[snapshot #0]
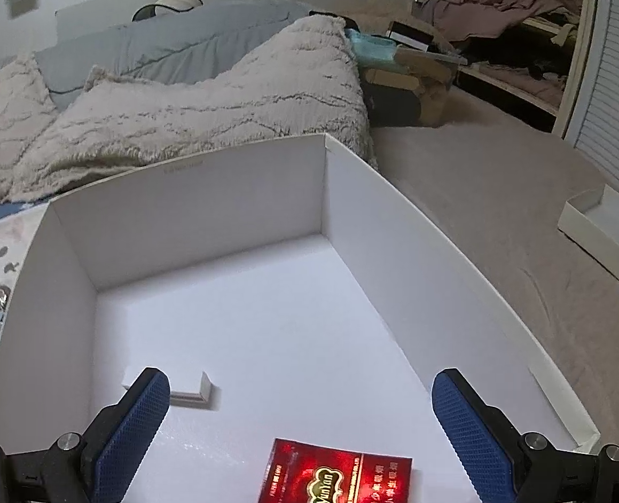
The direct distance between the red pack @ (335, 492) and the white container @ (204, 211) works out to 251 mm.
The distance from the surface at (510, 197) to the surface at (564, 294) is 224 mm.
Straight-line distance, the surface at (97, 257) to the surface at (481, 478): 329 mm.
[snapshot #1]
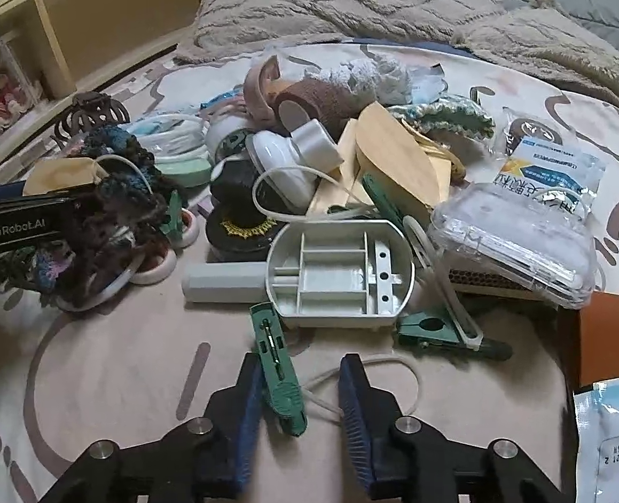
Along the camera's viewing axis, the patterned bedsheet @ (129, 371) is 134 mm out.
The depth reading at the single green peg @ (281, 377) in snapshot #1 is 113 mm.
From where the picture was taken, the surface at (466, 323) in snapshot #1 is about 123 mm away.
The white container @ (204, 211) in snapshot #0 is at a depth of 293 mm.
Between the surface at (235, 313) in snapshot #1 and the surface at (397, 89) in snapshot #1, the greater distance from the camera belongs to the surface at (397, 89) in snapshot #1.
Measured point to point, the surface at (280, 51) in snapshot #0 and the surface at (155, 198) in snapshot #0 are 399 mm apart.
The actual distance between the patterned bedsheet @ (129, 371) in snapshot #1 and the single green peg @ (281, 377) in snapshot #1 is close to 81 mm.
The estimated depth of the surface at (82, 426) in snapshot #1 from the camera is 113 mm.
